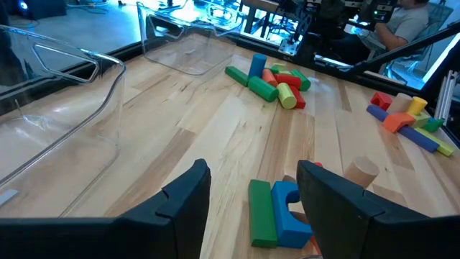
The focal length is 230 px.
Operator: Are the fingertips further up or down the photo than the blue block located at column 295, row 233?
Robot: Up
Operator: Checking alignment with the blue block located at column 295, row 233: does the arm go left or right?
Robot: Right
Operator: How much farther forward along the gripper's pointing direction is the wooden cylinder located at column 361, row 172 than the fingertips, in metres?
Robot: 0.135 metres
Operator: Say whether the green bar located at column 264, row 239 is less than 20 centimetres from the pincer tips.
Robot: Yes
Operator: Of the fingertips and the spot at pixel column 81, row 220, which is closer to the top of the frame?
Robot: The fingertips
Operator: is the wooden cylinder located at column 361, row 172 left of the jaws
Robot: No
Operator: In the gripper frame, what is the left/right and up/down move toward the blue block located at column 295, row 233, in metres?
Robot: Right by 0.049 metres and down by 0.110 metres
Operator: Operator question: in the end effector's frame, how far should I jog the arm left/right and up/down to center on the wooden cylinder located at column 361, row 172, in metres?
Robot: Right by 0.137 metres and down by 0.077 metres
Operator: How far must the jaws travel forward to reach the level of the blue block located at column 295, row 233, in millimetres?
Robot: 77 millimetres
